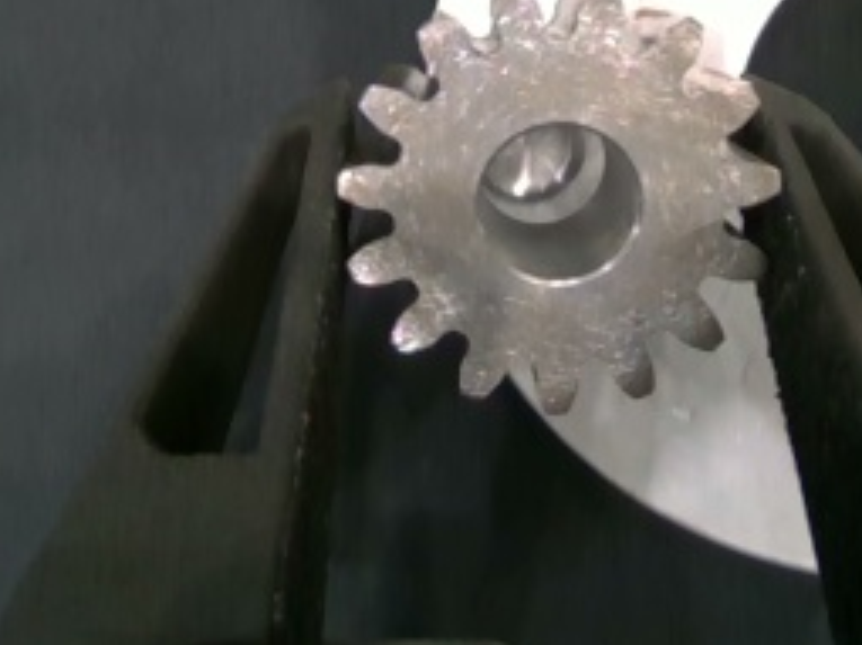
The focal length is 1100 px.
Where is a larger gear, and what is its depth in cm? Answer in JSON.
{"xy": [569, 184], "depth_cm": 11.6}
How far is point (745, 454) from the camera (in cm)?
15.9
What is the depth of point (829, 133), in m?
0.11
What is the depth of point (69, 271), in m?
0.18
